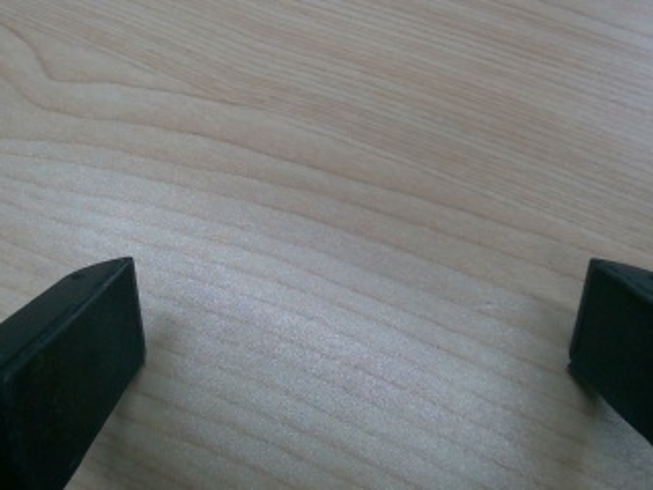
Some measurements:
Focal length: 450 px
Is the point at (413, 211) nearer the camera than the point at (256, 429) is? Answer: no
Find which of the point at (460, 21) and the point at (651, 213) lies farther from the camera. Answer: point at (460, 21)
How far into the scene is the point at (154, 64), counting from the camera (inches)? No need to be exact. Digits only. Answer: 5
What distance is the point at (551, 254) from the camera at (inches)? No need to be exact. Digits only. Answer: 4
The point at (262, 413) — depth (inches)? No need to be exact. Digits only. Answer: 4
